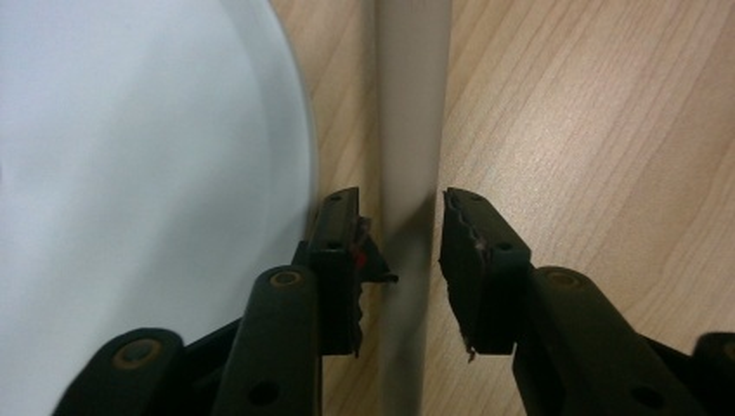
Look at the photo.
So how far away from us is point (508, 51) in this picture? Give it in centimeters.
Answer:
12.4cm
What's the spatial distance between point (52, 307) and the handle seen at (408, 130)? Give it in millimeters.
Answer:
122mm
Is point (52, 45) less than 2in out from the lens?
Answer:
nope
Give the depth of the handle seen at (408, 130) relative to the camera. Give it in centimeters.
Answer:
9.7cm
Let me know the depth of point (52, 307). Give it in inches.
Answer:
4.6in
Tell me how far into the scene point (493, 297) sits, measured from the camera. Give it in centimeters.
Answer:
7.2cm
